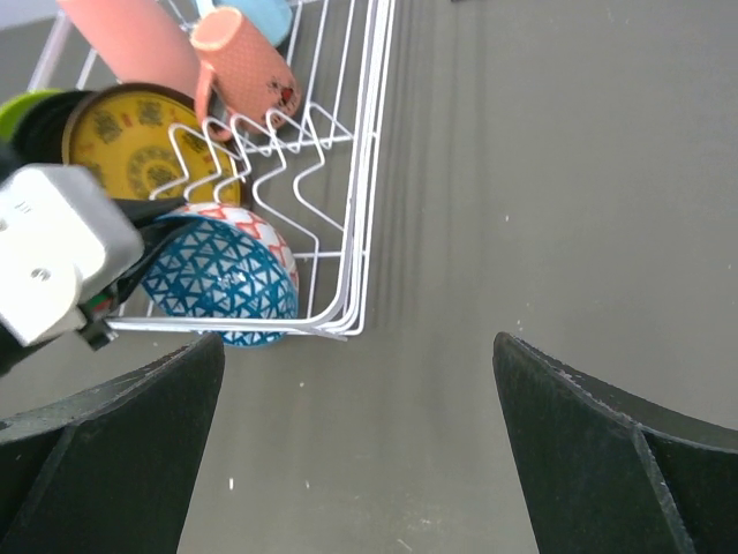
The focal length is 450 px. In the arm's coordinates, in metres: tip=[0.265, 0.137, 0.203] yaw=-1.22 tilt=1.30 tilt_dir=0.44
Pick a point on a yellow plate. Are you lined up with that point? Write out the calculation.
Yellow plate: pixel (117, 132)
Going straight down, the gripper lands at: (437, 414)
Gap right in the image ~ -0.219 m
Gap up in the image ~ 0.202 m
Image right, in the arm's axes = (cos(yaw), sin(yaw)) = (cos(-1.22), sin(-1.22)) = (0.344, -0.939)
Image up, in the arm's axes = (-sin(yaw), cos(yaw)) = (0.939, 0.344)
Move = gap right * image right + gap up * image up = -0.219 * (0.344, -0.939) + 0.202 * (0.939, 0.344) = (0.114, 0.275) m
Goal = tip + move = (0.265, 0.137) + (0.114, 0.275) = (0.379, 0.412) m
Length of the move = sqrt(0.114**2 + 0.275**2) = 0.298 m
Lined up (within 0.02 m)? 0.298 >= 0.02, so no
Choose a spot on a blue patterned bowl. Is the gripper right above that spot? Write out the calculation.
Blue patterned bowl: pixel (213, 271)
Going straight down, the gripper lands at: (437, 414)
Gap right in the image ~ -0.149 m
Gap up in the image ~ 0.097 m
Image right, in the arm's axes = (cos(yaw), sin(yaw)) = (cos(-1.22), sin(-1.22)) = (0.344, -0.939)
Image up, in the arm's axes = (-sin(yaw), cos(yaw)) = (0.939, 0.344)
Move = gap right * image right + gap up * image up = -0.149 * (0.344, -0.939) + 0.097 * (0.939, 0.344) = (0.040, 0.173) m
Goal = tip + move = (0.265, 0.137) + (0.040, 0.173) = (0.305, 0.310) m
Length of the move = sqrt(0.040**2 + 0.173**2) = 0.178 m
Lined up (within 0.02 m)? 0.178 >= 0.02, so no
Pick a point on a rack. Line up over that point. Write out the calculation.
Rack: pixel (326, 152)
Going straight down, the gripper lands at: (437, 414)
Gap right in the image ~ -0.087 m
Gap up in the image ~ 0.235 m
Image right, in the arm's axes = (cos(yaw), sin(yaw)) = (cos(-1.22), sin(-1.22)) = (0.344, -0.939)
Image up, in the arm's axes = (-sin(yaw), cos(yaw)) = (0.939, 0.344)
Move = gap right * image right + gap up * image up = -0.087 * (0.344, -0.939) + 0.235 * (0.939, 0.344) = (0.191, 0.163) m
Goal = tip + move = (0.265, 0.137) + (0.191, 0.163) = (0.456, 0.300) m
Length of the move = sqrt(0.191**2 + 0.163**2) = 0.251 m
Lined up already (within 0.02 m)? 0.251 >= 0.02, so no
